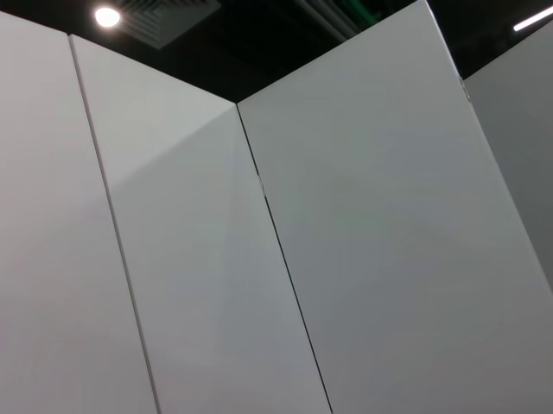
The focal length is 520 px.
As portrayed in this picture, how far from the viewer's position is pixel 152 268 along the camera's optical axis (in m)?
0.64

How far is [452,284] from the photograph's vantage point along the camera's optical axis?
0.80 metres

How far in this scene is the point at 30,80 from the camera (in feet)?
1.93

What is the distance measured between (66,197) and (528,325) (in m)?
0.64

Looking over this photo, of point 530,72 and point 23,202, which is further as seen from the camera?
point 530,72

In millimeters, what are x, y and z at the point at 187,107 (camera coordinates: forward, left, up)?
(835, 131, 162)

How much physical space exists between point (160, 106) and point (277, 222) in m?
0.29

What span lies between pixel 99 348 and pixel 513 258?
0.58 metres

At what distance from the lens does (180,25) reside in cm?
276.9

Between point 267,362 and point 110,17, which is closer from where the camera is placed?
point 267,362

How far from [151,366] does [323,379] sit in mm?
370

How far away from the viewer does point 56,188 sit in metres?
0.57

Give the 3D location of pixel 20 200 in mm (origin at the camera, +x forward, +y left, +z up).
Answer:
(525, 248, 9)

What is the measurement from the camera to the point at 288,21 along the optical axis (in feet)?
10.49

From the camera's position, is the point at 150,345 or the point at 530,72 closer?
the point at 150,345

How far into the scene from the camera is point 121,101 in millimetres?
704

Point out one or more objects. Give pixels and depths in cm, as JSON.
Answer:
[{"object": "ceiling light", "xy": [108, 15], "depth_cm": 250.9}]

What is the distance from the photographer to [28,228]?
52.2 centimetres
